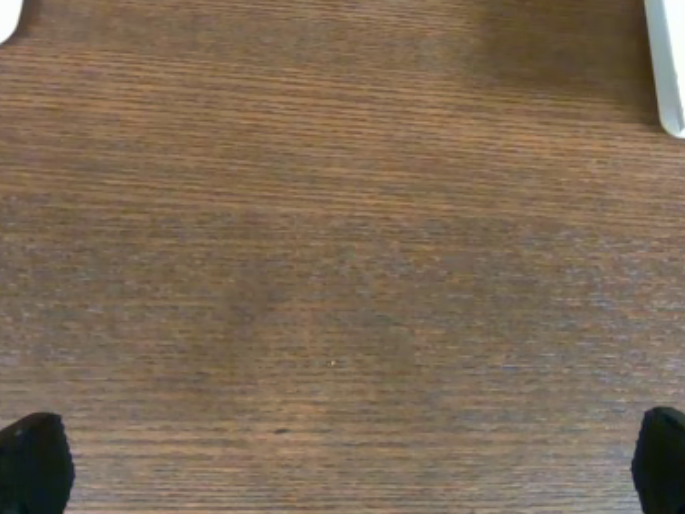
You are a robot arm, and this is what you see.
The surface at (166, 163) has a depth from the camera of 18.5 centimeters.
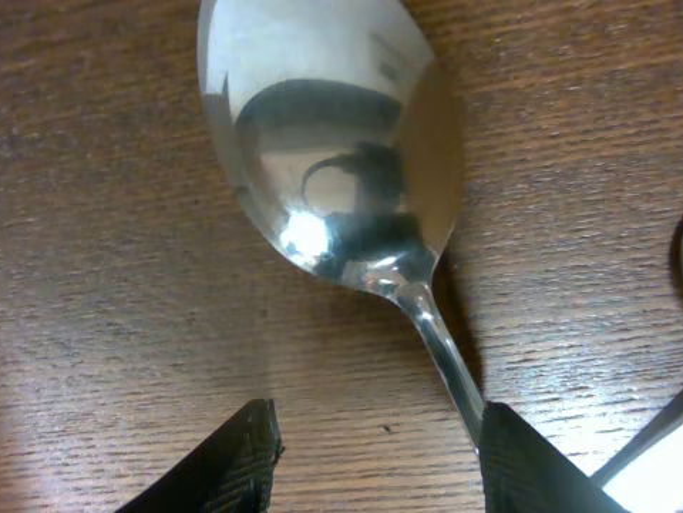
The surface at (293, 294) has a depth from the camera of 9.9 centimeters.
